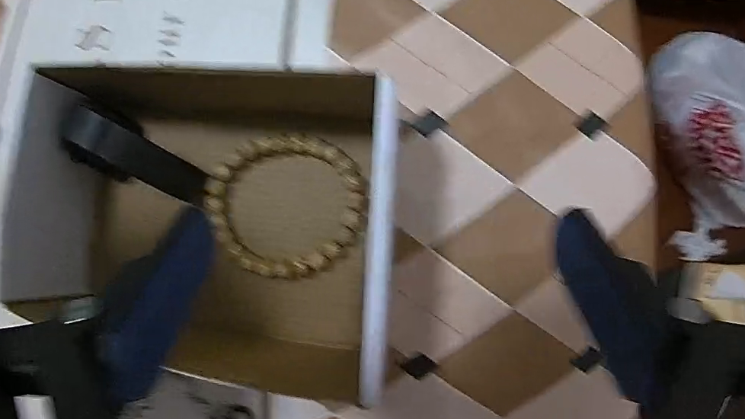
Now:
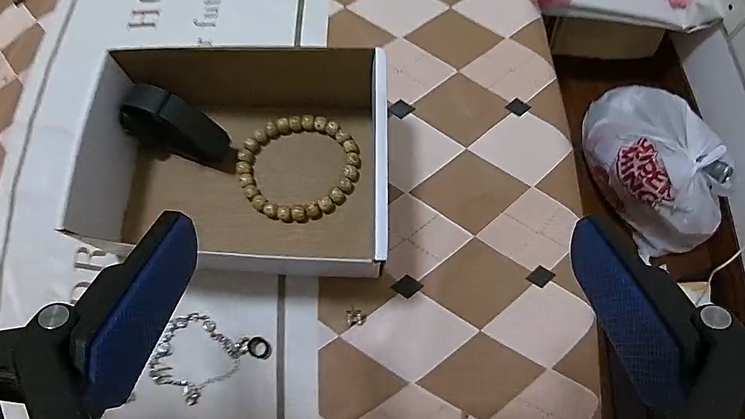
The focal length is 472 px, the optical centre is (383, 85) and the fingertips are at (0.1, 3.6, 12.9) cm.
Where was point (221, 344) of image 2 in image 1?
[202, 407]
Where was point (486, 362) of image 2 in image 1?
out of view
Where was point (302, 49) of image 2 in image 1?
[280, 66]
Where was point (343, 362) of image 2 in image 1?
out of view
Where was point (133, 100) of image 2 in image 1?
[69, 129]
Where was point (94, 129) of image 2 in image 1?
[28, 164]
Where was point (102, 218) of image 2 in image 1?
[54, 263]
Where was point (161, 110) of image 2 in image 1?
[98, 145]
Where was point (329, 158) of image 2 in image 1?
[324, 195]
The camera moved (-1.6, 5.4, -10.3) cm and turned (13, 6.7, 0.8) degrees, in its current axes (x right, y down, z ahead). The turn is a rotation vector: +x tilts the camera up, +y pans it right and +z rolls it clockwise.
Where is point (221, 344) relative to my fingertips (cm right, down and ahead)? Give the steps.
Same point in image 1: (202, 407)
Lens distortion: too large to triangulate
Depth: about 24.3 cm
Right of the camera: about -9.8 cm
Down from the camera: about 15.8 cm
From the fingertips = (right, down, depth) - fingertips = (-9.8, 15.8, 24.3) - (0.1, 3.6, 12.9) = (-9.9, 12.2, 11.4) cm
Between the fingers? no
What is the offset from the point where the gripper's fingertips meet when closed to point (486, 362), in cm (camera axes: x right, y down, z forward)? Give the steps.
Same point in image 1: out of view, so can't triangulate
Depth: about 24.1 cm
Right of the camera: about 6.2 cm
Down from the camera: about 16.5 cm
From the fingertips = (right, down, depth) - fingertips = (6.2, 16.5, 24.1) - (0.1, 3.6, 12.9) = (6.1, 12.9, 11.2) cm
Between the fingers? no
